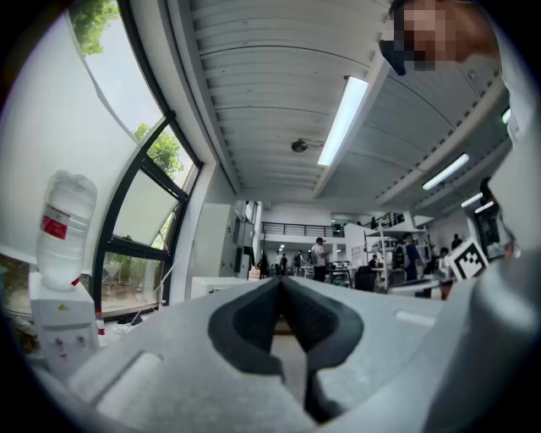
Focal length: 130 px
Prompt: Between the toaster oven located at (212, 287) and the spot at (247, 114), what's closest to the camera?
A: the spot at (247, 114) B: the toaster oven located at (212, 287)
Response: B

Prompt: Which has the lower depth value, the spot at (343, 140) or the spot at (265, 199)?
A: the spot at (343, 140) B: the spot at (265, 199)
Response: A

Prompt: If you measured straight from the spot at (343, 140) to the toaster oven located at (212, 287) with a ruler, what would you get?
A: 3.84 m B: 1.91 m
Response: B

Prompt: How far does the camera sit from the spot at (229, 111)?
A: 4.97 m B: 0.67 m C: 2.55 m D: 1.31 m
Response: D

